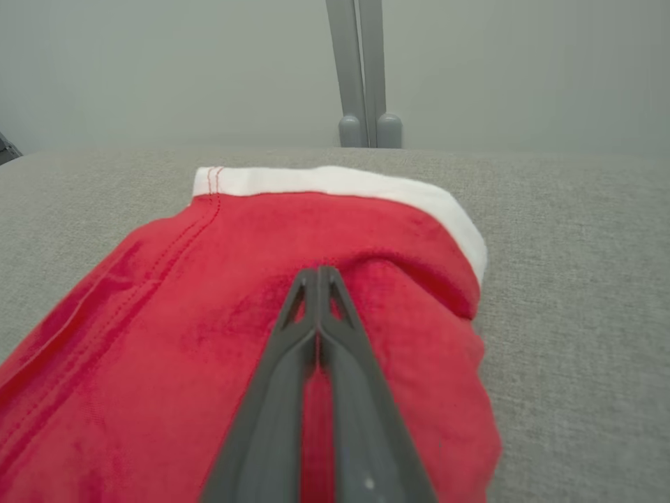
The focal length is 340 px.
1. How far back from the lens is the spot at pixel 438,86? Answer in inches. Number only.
21
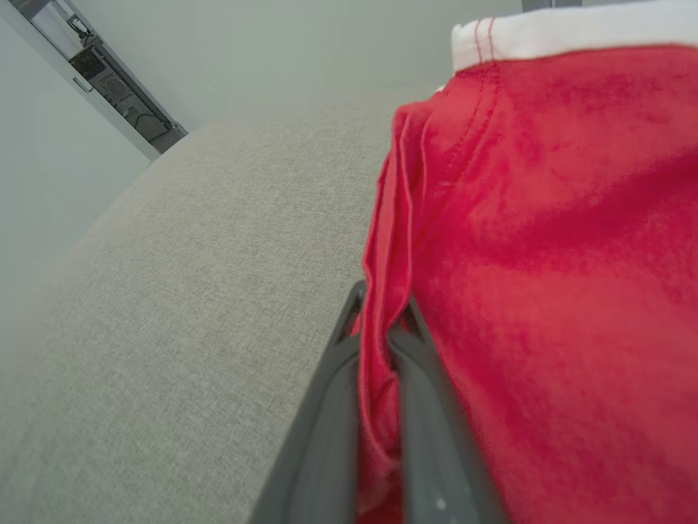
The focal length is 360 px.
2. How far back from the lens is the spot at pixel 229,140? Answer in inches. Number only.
16
